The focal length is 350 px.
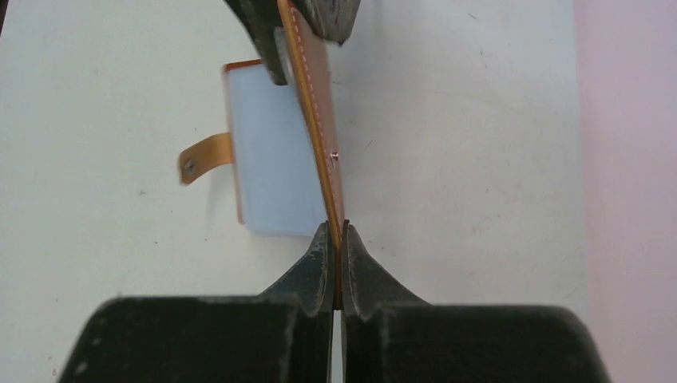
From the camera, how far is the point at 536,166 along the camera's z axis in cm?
49.2

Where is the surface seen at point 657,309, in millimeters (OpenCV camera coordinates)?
(430, 160, 464)

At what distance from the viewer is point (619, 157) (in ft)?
1.710

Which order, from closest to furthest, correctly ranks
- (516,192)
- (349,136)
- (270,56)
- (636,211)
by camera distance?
(270,56)
(349,136)
(516,192)
(636,211)

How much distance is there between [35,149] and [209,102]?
0.113 meters

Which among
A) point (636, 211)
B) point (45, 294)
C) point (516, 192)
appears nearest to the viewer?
point (45, 294)

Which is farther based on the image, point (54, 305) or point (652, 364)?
point (652, 364)

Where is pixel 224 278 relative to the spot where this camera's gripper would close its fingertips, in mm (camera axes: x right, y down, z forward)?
(-87, 49, 111)

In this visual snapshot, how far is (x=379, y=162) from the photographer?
34.7 centimetres

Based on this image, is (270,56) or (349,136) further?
(349,136)

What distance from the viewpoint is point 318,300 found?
72 mm

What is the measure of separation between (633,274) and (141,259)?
2.023ft

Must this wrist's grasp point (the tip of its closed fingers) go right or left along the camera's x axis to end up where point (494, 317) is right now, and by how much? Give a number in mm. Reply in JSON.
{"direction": "right", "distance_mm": 16}

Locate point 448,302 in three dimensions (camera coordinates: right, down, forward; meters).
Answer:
(0.117, 0.121, 0.376)

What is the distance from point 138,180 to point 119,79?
73mm

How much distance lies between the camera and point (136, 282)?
0.759 feet

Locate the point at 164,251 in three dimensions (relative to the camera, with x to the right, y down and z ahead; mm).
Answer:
(-125, 43, 242)

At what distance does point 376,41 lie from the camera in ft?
1.192

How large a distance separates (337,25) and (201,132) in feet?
0.569

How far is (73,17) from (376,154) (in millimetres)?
258

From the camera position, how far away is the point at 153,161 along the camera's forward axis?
24.5 centimetres

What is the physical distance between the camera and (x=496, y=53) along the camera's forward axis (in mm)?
472

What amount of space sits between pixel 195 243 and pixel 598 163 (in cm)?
59.9

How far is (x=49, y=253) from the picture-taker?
21.0cm

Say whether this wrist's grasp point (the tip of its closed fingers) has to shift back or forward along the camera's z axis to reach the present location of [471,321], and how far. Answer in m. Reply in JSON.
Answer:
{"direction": "back", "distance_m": 0.118}

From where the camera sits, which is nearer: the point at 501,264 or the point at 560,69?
the point at 501,264

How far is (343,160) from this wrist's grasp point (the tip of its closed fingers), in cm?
18.2
